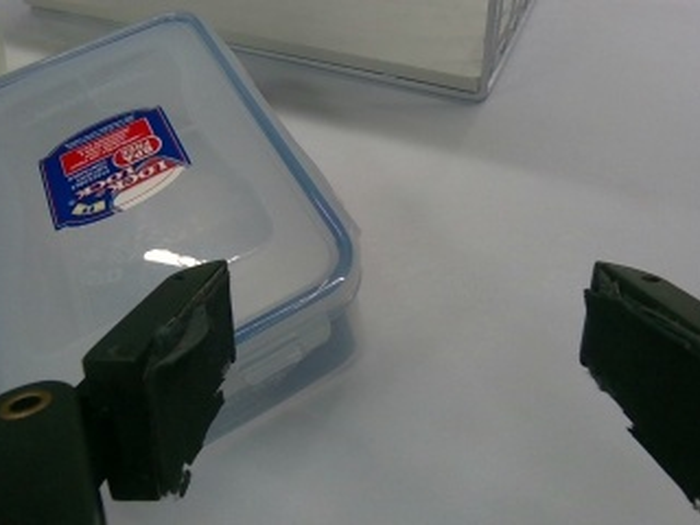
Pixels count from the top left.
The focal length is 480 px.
Between the point at (600, 176) and the point at (414, 410), the one more in the foreground is the point at (414, 410).
The point at (165, 55) is more remote from the camera than the point at (154, 453) by 6 inches.
In this photo, of the point at (202, 394) and the point at (561, 331), the one closer to the camera is the point at (202, 394).
